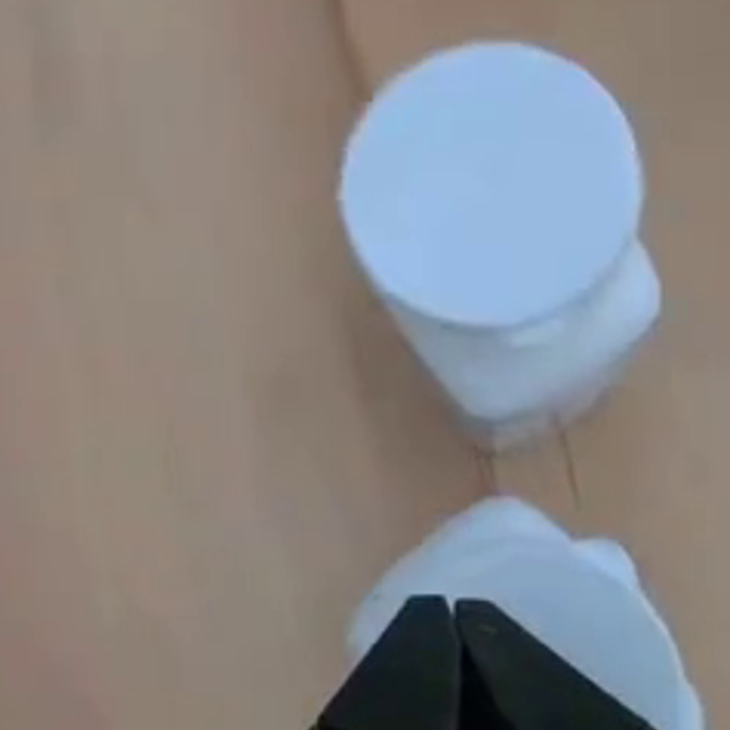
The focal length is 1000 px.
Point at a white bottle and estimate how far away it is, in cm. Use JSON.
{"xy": [491, 183], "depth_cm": 13.0}
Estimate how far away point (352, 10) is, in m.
0.224
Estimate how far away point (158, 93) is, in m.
0.229
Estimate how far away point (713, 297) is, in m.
0.205
